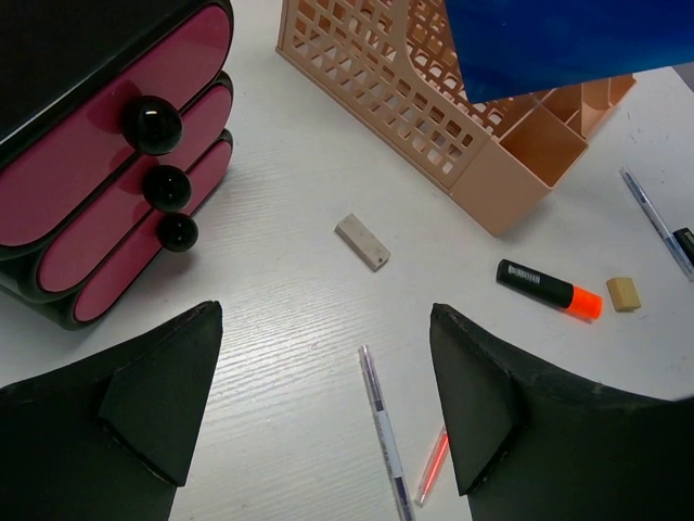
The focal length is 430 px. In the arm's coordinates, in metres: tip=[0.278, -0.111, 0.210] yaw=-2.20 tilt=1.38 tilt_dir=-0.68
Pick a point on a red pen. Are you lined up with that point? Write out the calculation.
Red pen: pixel (432, 467)
Where the gripper would land, going straight down: (269, 407)
Gap right in the picture ≈ 0.126 m
Gap up in the picture ≈ -0.039 m
Picture right, in the arm's axes = (cos(yaw), sin(yaw)) = (cos(-2.20), sin(-2.20)) = (-0.589, -0.808)
Picture up, in the arm's axes = (-sin(yaw), cos(yaw)) = (0.808, -0.589)
Move = gap right * picture right + gap up * picture up = 0.126 * (-0.589, -0.808) + (-0.039) * (0.808, -0.589) = (-0.106, -0.079) m
New position = tip + move = (0.278, -0.111) + (-0.106, -0.079) = (0.172, -0.190) m
Length of the move = sqrt((-0.106)^2 + (-0.079)^2) = 0.132 m
Lined up (within 0.02 m)? 0.132 >= 0.02, so no
